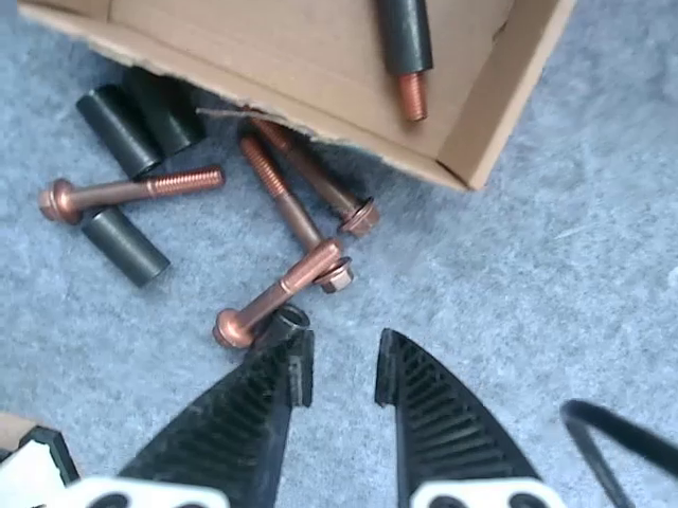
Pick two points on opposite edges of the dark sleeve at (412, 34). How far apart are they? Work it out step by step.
Real size ≈ 1.8 cm
Edges: (382, 38), (429, 32)
Size in pixels = √((429 − 382)² + (38 − 32)²) = 47 px
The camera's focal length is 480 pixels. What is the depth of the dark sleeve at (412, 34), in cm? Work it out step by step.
Distance = focal length × real size ÷ size in pixels = 480 × 1.8 ÷ 47 = 18.4 cm
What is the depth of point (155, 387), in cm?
24.0
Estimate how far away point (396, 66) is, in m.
0.180
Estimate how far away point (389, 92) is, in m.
0.192
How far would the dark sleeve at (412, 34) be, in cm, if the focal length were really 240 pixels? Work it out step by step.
Distance = focal length × real size ÷ size in pixels = 240 × 1.8 ÷ 47 = 9.2 cm
